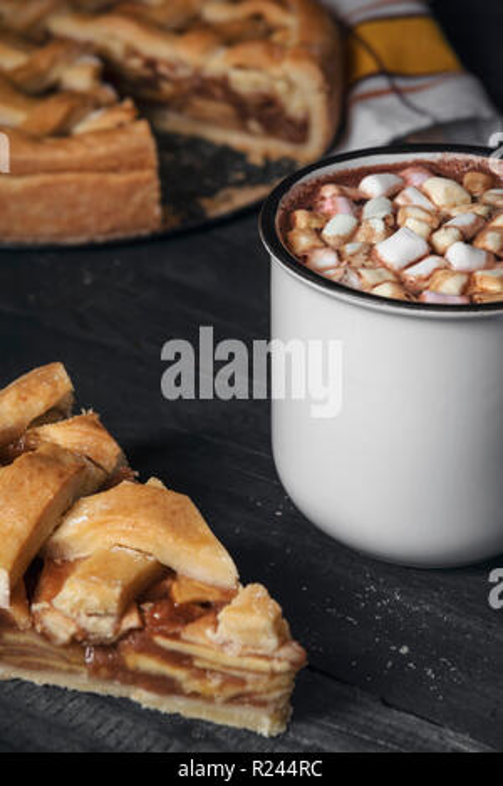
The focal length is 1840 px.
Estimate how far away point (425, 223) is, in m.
0.58
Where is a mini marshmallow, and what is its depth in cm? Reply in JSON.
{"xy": [443, 299], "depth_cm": 54.9}
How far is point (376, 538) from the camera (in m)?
0.59
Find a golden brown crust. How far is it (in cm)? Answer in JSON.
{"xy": [145, 532], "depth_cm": 57.2}
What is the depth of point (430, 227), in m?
0.58
